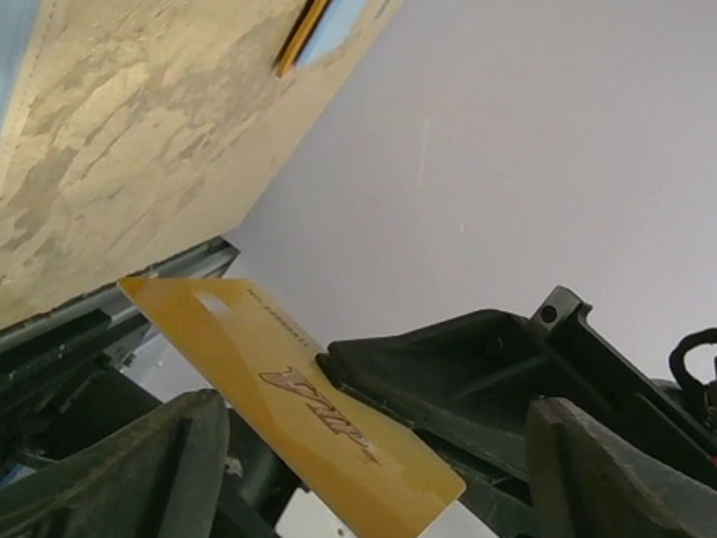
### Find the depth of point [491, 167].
about 0.664 m

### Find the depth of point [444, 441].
about 0.188 m

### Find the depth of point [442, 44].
about 0.649 m

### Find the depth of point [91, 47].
about 0.212 m

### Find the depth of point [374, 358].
about 0.189 m

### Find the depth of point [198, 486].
about 0.128 m

